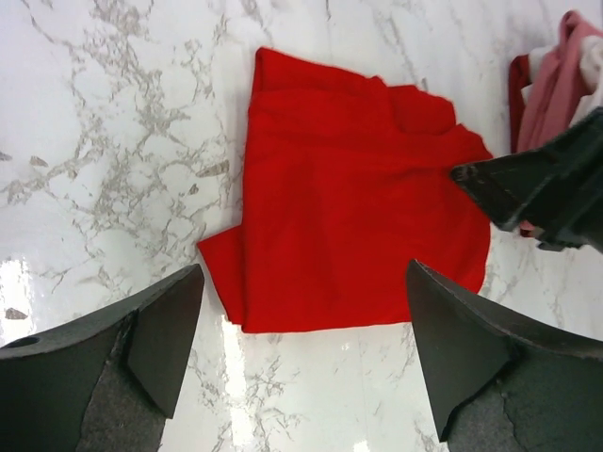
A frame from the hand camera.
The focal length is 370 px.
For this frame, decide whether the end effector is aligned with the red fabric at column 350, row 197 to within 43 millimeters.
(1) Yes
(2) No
(2)
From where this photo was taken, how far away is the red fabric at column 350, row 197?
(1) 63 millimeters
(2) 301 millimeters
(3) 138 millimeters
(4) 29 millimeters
(2)
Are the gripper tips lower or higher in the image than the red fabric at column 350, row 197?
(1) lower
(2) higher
(1)
